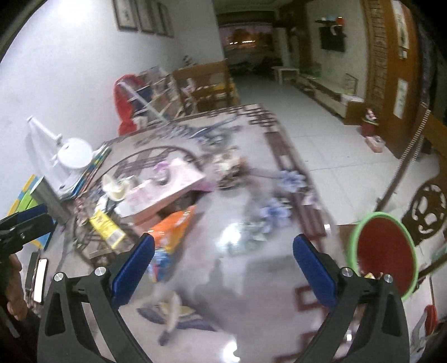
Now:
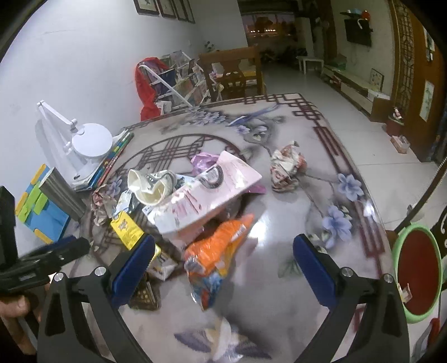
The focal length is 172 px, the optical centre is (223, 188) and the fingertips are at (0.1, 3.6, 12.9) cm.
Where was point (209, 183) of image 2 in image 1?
[158, 181]
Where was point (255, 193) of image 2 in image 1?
[202, 191]
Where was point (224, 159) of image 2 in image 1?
[174, 164]
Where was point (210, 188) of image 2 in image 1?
[159, 185]
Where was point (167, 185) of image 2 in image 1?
[130, 185]
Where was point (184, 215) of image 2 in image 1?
[138, 204]
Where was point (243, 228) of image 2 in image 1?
[185, 216]
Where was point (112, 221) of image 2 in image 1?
[91, 218]
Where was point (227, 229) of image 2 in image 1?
[173, 217]
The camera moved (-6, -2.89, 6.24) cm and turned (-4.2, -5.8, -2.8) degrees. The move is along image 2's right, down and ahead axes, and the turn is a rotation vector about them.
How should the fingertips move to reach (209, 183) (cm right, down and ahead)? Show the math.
In image 1: (158, 181)
Lens distortion: too large to triangulate
Estimated depth: about 20.9 cm
Right of the camera = (x - centre x) * depth / focal length = (209 - 223) * 20.9 / 172 = -1.7 cm
Down from the camera = (y - centre y) * depth / focal length = (183 - 188) * 20.9 / 172 = -0.6 cm
Offset = (right, down, depth) - fingertips = (-1.7, -0.6, 20.9) - (0.1, 3.6, 12.9) = (-1.8, -4.2, 8.0) cm
Would the fingertips close on that exact spot? no
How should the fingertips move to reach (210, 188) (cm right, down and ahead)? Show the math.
In image 1: (159, 185)
Lens distortion: too large to triangulate
Estimated depth: about 20.7 cm
Right of the camera = (x - centre x) * depth / focal length = (210 - 223) * 20.7 / 172 = -1.6 cm
Down from the camera = (y - centre y) * depth / focal length = (188 - 188) * 20.7 / 172 = 0.0 cm
Offset = (right, down, depth) - fingertips = (-1.6, 0.0, 20.7) - (0.1, 3.6, 12.9) = (-1.7, -3.6, 7.8) cm
Would the fingertips close on that exact spot? no
